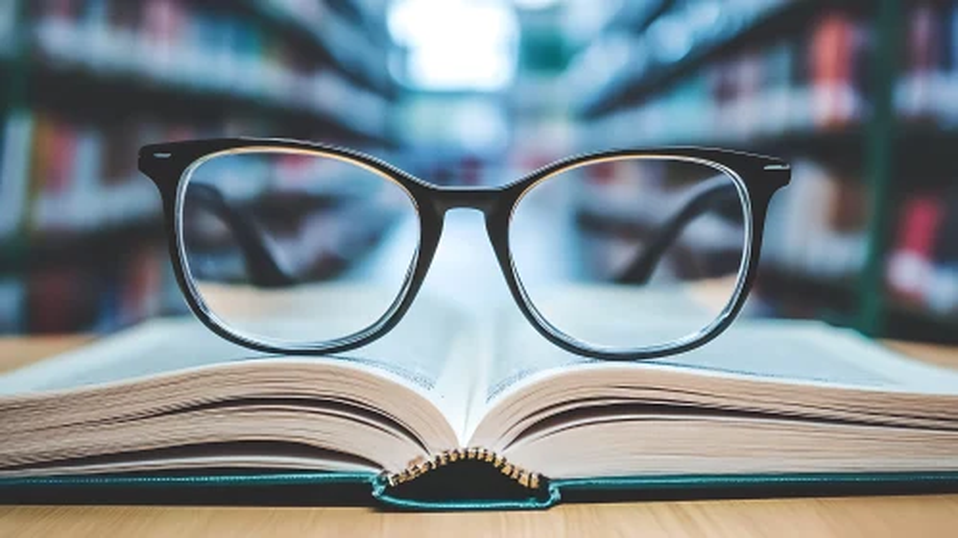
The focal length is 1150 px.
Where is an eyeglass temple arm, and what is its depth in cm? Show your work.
Position in the image: (676, 227)
Endpoints: (622, 283), (726, 179)
Apparent size = sqrt((726 - 622)^2 + (283 - 179)^2) = 147 px
Actual size ≈ 4.4 cm
Distance = focal length * actual size / apparent size = 1150 * 4.4 / 147 = 34.4 cm
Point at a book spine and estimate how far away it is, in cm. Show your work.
Position in the image: (461, 456)
Endpoints: (384, 473), (540, 475)
Apparent size = sqrt((540 - 384)^2 + (475 - 473)^2) = 156 px
Actual size ≈ 2.9 cm
Distance = focal length * actual size / apparent size = 1150 * 2.9 / 156 = 21.4 cm
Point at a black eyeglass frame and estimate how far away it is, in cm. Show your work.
Position in the image: (432, 225)
Endpoints: (167, 225), (761, 237)
Apparent size = sqrt((761 - 167)^2 + (237 - 225)^2) = 594 px
Actual size ≈ 12.5 cm
Distance = focal length * actual size / apparent size = 1150 * 12.5 / 594 = 24.2 cm
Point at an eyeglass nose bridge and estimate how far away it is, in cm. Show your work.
Position in the image: (467, 198)
Endpoints: (431, 198), (503, 198)
Apparent size = 503 - 431 = 72 px
Actual size ≈ 1.6 cm
Distance = focal length * actual size / apparent size = 1150 * 1.6 / 72 = 25.6 cm
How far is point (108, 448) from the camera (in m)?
0.215
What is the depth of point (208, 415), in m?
0.215
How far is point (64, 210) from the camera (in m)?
0.468
